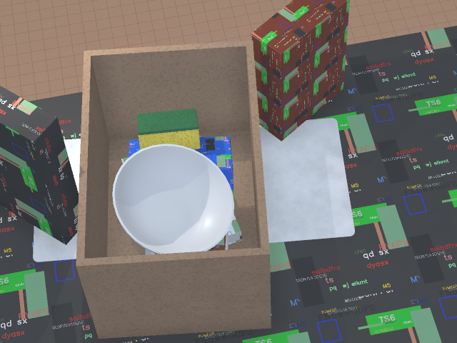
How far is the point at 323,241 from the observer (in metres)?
1.725

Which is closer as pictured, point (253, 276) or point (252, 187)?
point (253, 276)

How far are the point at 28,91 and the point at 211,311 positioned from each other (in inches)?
61.35

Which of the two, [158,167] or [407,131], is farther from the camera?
[407,131]

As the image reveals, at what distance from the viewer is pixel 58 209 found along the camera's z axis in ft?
5.446

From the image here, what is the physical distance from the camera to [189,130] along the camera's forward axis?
64.00 inches

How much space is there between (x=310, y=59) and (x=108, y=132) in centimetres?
36.3

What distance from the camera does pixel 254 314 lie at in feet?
5.254

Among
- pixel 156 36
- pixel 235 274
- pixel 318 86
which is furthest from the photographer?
pixel 156 36

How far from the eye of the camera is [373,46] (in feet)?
6.396

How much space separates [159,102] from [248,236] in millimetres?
261

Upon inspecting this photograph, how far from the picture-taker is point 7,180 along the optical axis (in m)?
1.682

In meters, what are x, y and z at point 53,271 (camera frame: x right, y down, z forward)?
(-0.275, 0.157, 1.713)

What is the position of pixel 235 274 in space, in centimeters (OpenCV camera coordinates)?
(1.0, 14.1, 150.1)

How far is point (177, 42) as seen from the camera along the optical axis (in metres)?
3.072

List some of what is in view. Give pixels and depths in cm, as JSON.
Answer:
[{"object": "bowl", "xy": [173, 199], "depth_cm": 158.6}]

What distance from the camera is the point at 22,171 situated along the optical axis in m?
1.618

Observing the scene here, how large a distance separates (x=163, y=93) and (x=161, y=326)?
380mm
